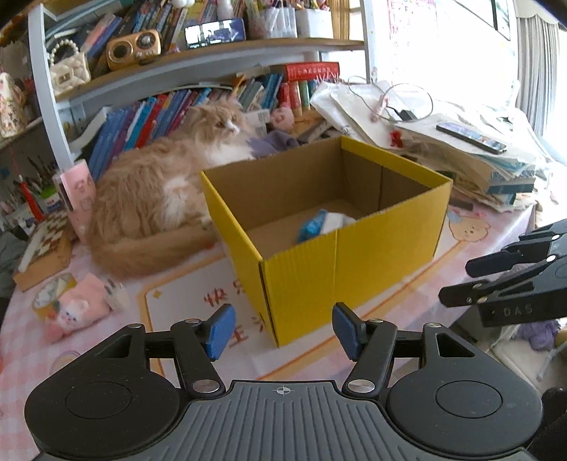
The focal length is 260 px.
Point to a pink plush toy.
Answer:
(80, 309)

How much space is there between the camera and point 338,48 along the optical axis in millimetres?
713

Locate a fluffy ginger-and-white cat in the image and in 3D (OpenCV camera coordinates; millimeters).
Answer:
[152,192], at (-218, -86, 392)

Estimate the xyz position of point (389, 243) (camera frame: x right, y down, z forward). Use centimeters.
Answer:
(10.0, -0.1, 24.1)

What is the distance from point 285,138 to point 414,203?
52.4cm

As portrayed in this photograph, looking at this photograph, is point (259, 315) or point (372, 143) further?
point (372, 143)

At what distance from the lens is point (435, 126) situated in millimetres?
492

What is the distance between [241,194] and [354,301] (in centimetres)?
21.7

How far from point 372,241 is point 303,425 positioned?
0.20 metres

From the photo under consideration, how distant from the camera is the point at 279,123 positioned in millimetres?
685

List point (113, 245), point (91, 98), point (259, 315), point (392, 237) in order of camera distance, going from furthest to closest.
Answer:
point (91, 98) > point (113, 245) > point (259, 315) > point (392, 237)

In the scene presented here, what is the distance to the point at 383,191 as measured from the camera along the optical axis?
14.40 inches

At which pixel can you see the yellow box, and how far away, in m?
(354, 262), 0.230 m

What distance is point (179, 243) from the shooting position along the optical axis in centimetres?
37.0

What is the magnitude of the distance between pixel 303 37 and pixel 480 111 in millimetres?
1526

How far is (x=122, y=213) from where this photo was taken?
37.1 centimetres

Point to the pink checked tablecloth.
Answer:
[32, 358]

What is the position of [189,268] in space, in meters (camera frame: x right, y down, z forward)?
(-0.136, 0.034, 0.358)

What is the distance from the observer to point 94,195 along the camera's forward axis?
0.42 meters

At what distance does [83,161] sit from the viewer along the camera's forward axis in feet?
1.27

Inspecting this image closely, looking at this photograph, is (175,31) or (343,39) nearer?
(175,31)

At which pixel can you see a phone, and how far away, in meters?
(469, 137), 0.409 meters
